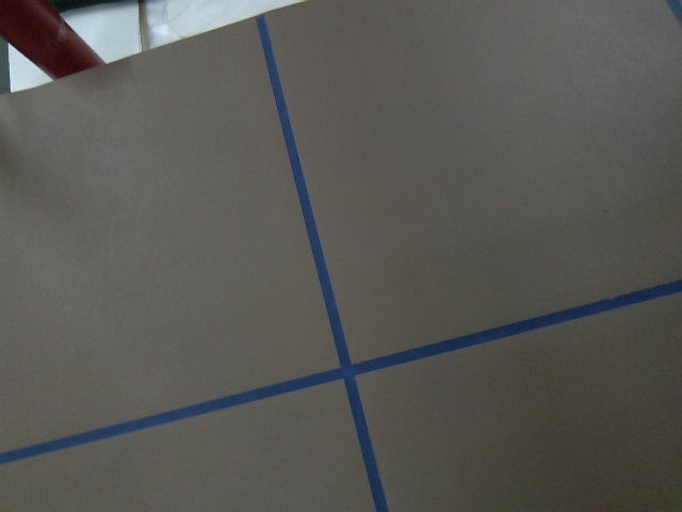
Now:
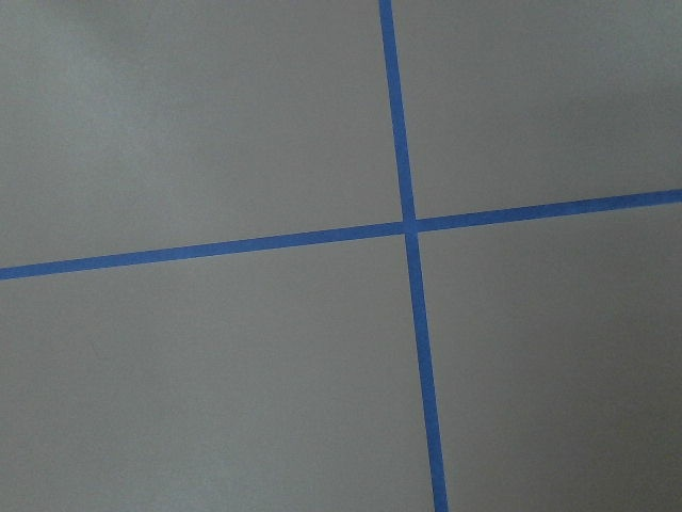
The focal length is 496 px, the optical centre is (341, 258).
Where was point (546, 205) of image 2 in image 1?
[459, 337]
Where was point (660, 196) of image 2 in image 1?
[553, 318]
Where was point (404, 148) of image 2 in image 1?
[334, 303]
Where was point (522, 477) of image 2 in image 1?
out of view
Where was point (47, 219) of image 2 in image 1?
[27, 405]
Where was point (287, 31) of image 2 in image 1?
[226, 217]
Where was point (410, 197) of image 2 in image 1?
[344, 345]
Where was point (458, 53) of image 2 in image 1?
[368, 219]
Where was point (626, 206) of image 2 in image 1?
[526, 329]
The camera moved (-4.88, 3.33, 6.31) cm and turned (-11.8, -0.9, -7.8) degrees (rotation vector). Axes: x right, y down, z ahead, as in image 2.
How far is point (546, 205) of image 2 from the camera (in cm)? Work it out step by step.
In image 1: (459, 337)
Lens distortion: small
Corrected for the turn = (459, 337) rotated by (11.8, 0.9, 7.8) degrees = (461, 250)
Parallax in x = 461 - 546 = -85 px
Pixels from centre = 461 - 341 = 120 px
Depth = (focal length · move right - pixels from centre · move ahead) / parallax = (496 · (-4.88) - 120 · 6.31) / (-85) = (-2420.48 - 757.2) / (-85) = -3177.68 / (-85) = 37.4 cm
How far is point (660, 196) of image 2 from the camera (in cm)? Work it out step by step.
In image 1: (553, 318)
Lens distortion: small
Corrected for the turn = (553, 318) rotated by (11.8, 0.9, 7.8) degrees = (557, 245)
Parallax in x = 557 - 660 = -103 px
Pixels from centre = 557 - 341 = 216 px
Depth = (focal length · move right - pixels from centre · move ahead) / parallax = (496 · (-4.88) - 216 · 6.31) / (-103) = (-2420.48 - 1362.96) / (-103) = -3783.44 / (-103) = 36.7 cm
